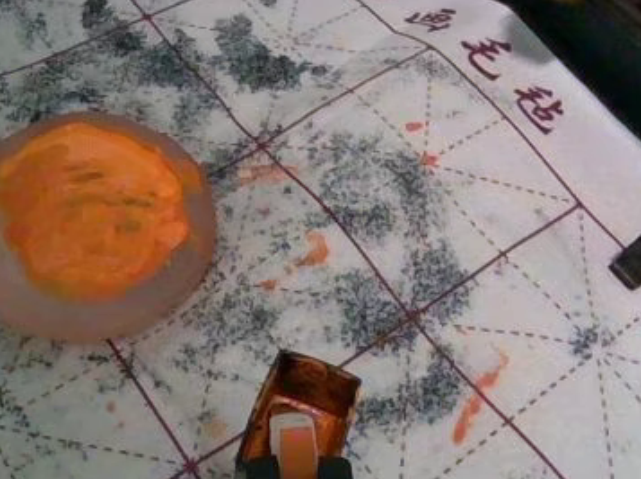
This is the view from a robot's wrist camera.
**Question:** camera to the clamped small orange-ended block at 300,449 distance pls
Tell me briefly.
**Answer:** Roughly 15.9 centimetres.

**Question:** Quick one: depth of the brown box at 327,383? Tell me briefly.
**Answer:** It's roughly 20.7 centimetres from the lens.

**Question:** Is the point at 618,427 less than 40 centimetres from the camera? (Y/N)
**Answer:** Y

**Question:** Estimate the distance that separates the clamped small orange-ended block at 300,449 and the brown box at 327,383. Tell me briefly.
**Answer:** Roughly 4.9 centimetres in a straight line.

